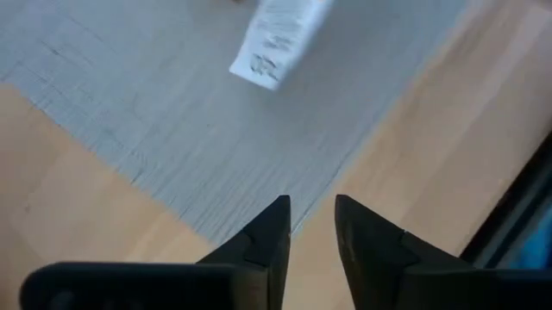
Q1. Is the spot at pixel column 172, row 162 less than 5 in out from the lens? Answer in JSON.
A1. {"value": false}

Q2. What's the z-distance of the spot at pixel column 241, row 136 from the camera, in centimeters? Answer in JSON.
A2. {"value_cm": 22.2}

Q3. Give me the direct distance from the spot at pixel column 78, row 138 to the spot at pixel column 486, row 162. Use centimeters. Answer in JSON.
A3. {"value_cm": 32.8}

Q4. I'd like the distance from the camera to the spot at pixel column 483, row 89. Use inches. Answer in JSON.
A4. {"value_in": 8.9}

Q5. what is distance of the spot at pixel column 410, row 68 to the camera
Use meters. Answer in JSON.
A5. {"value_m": 0.228}

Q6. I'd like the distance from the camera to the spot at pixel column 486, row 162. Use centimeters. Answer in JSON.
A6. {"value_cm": 22.1}

